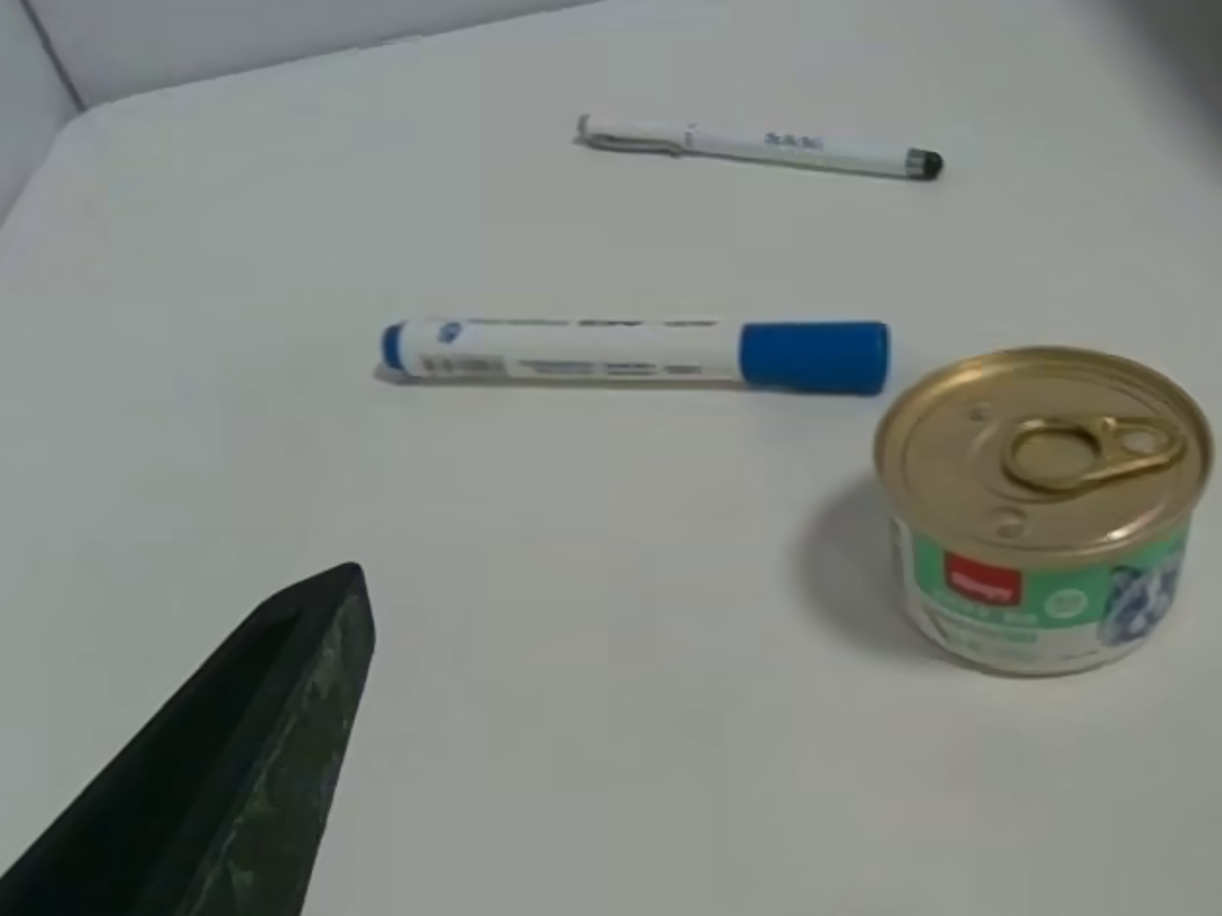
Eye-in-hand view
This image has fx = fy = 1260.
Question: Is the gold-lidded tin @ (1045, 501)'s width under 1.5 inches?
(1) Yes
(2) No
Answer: 2

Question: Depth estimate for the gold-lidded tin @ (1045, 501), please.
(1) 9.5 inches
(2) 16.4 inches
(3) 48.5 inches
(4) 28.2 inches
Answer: 1

